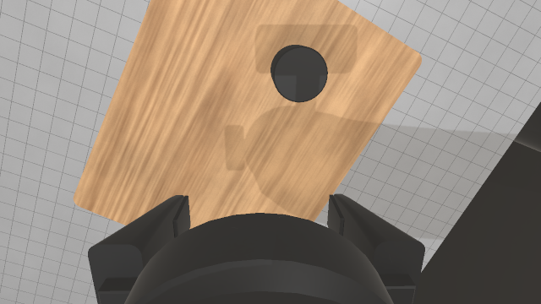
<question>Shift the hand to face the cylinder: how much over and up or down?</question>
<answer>Shift it 31 mm to the right and 52 mm up.</answer>
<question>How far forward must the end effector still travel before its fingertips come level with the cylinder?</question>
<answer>The cylinder: 118 mm.</answer>
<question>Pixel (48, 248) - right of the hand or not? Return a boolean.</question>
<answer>False</answer>
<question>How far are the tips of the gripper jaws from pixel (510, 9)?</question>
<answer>286 mm from the fingertips.</answer>
